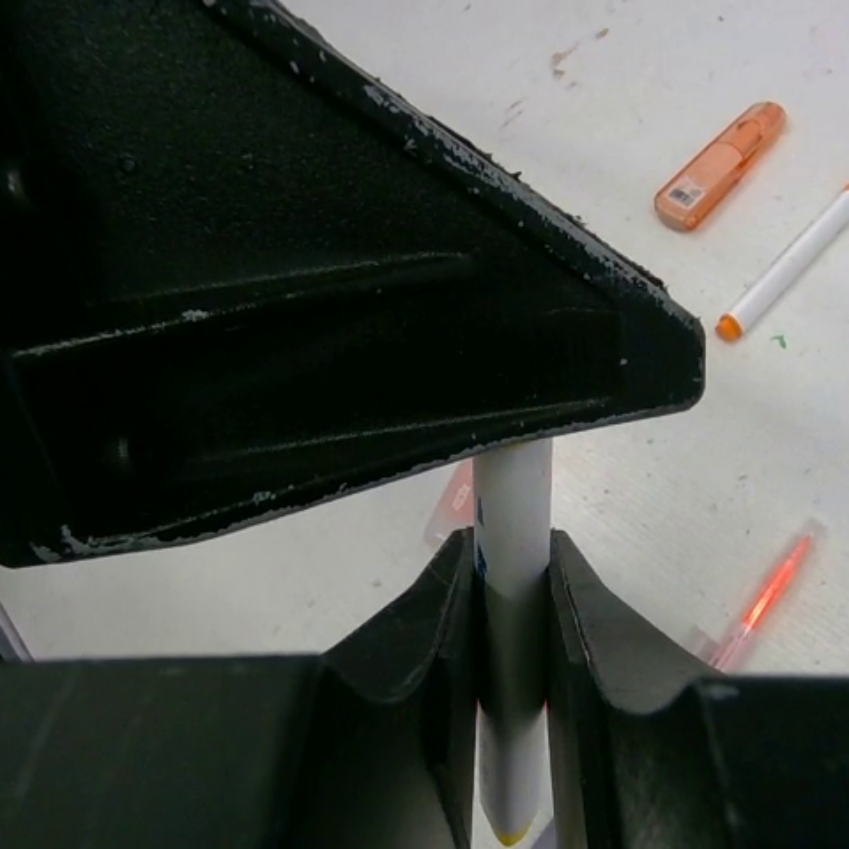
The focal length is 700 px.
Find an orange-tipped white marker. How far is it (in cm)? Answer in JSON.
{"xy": [809, 244], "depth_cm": 32.8}
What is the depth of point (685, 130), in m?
0.382
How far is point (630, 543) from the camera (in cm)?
30.8
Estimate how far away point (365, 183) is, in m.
0.074
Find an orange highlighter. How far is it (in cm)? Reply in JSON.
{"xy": [722, 165], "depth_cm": 35.2}
